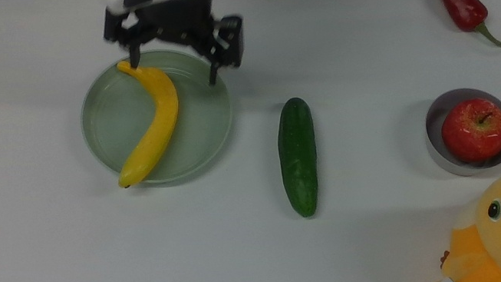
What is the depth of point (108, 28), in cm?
73.4
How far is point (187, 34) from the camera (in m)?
0.714
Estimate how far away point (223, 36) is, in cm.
72.3
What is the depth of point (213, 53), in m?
0.746
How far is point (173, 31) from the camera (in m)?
0.724
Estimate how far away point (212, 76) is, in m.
0.779
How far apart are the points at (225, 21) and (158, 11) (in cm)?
8.1
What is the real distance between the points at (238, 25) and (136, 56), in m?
0.135
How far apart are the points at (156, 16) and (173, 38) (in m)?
0.064
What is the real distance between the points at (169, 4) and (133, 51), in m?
0.130
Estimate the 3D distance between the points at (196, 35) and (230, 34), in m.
0.040
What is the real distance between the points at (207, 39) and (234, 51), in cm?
3.6
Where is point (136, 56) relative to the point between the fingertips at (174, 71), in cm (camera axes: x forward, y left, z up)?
-2.0, 4.1, 1.4
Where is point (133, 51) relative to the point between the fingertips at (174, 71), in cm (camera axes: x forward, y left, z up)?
-3.5, 4.1, 1.8
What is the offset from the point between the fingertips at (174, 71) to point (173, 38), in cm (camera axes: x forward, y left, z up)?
-6.6, -0.9, 2.8
